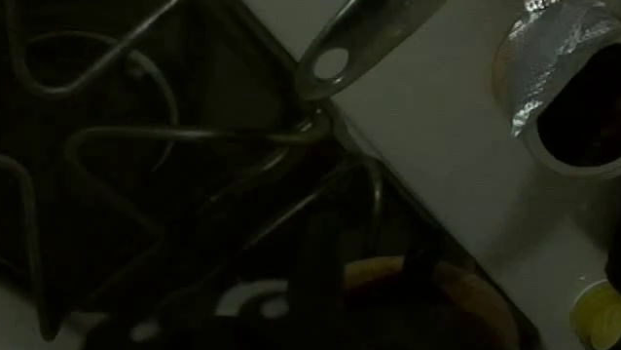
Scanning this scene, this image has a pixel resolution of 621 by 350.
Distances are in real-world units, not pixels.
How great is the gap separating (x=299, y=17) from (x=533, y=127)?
13.4 centimetres

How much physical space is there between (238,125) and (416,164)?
0.349 ft

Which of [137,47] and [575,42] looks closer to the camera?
[575,42]

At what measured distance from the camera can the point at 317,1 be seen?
373 mm

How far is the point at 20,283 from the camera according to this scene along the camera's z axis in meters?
0.460

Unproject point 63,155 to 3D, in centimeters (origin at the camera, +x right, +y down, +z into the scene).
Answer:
(-13.5, -1.1, 41.8)

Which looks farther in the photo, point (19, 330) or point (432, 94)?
point (19, 330)

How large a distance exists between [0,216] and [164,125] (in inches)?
4.44

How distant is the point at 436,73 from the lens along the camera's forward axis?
39.9 cm

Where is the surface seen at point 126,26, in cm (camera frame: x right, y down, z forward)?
(-9.4, -7.7, 38.7)

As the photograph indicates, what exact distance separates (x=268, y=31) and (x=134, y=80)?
0.254ft

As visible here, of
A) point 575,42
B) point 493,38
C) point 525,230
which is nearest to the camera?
point 575,42

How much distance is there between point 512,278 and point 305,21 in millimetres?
229

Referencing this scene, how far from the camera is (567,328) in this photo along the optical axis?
507 millimetres

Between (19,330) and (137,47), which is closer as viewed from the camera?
(137,47)

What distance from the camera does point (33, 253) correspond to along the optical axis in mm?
438

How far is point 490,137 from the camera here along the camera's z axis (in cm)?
42.2

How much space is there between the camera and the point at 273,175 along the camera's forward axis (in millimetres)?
429

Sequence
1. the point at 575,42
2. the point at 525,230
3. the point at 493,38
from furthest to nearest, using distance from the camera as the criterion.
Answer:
1. the point at 525,230
2. the point at 493,38
3. the point at 575,42

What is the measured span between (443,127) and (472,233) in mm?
81

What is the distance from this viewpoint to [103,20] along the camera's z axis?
1.264 feet

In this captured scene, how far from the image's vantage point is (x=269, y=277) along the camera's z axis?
1.524 feet

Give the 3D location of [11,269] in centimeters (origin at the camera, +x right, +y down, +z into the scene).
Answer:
(-17.7, 5.7, 45.4)
